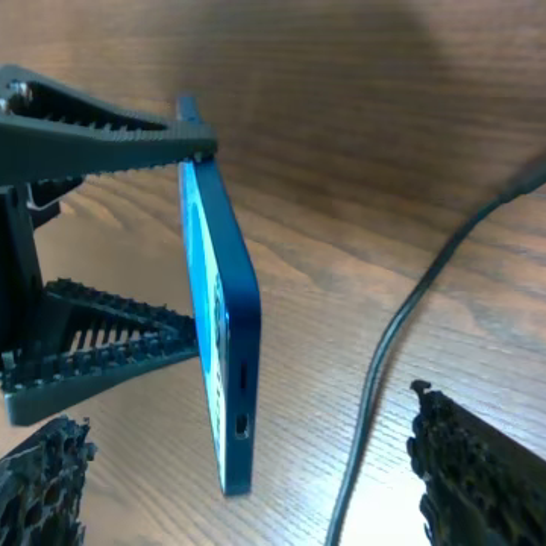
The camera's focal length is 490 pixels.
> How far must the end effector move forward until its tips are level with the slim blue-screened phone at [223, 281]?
0.6 in in the pointing direction.
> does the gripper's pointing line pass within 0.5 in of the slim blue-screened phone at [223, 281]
no
